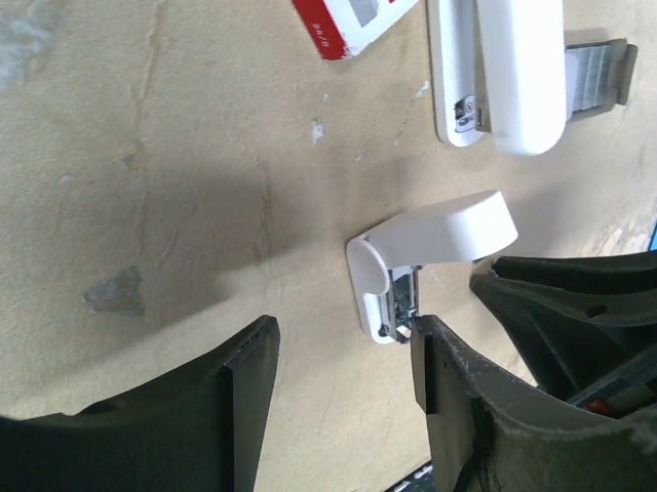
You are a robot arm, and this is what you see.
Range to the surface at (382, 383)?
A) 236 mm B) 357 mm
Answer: A
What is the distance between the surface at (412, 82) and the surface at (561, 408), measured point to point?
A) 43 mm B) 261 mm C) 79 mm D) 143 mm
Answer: D
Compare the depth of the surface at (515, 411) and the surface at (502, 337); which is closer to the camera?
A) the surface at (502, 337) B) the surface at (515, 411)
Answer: B
